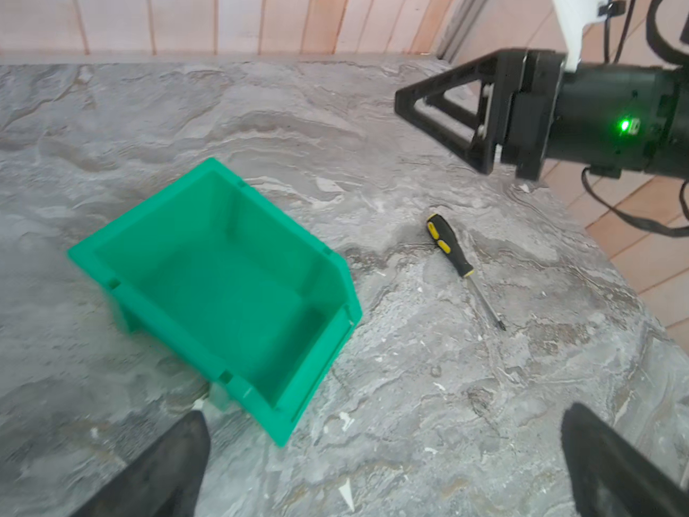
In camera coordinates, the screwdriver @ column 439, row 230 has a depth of 45.1 centimetres.
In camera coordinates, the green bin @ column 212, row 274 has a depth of 32.8 centimetres.
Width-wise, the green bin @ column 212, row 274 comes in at 12.1 centimetres.
